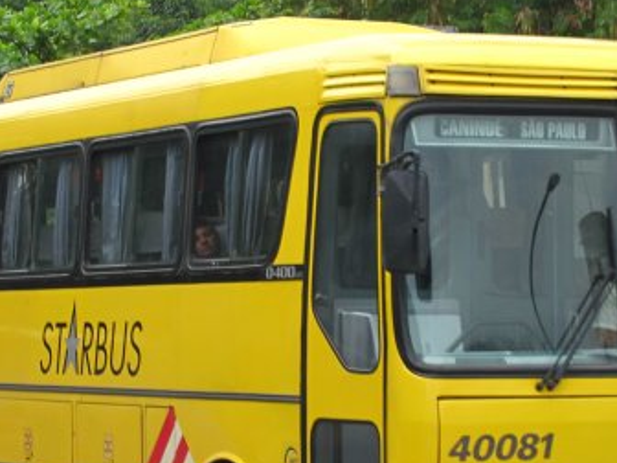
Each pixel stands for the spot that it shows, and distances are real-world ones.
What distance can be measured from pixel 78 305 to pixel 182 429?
5.25 feet

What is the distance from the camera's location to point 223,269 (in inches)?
480

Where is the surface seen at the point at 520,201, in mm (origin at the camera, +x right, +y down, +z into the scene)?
(1009, -144, 10832)

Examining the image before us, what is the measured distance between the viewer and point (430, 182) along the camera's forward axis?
10.7 meters

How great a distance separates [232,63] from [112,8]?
2476 cm

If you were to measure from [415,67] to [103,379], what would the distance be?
360 centimetres

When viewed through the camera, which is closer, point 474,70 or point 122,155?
point 474,70

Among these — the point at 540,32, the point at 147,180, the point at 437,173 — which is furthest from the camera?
the point at 540,32

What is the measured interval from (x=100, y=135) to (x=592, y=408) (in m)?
4.41

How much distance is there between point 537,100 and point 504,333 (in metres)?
1.18

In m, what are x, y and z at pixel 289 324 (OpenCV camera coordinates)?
(-0.10, 0.47, 11.45)

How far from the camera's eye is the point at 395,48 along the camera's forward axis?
10973 millimetres

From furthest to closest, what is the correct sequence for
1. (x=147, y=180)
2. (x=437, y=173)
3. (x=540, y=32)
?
(x=540, y=32) > (x=147, y=180) > (x=437, y=173)

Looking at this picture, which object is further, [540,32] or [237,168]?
[540,32]

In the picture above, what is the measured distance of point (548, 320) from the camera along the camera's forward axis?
35.1 feet

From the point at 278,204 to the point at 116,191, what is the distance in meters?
2.14

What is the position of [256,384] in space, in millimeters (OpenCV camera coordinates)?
(-271, 794, 11749)

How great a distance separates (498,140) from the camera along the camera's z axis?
35.8 ft

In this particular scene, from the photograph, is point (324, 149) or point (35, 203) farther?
point (35, 203)

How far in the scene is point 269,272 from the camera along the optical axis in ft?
38.4

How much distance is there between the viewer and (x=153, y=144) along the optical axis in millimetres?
13191

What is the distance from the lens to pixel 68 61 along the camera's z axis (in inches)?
608

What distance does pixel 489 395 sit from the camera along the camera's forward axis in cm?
1043
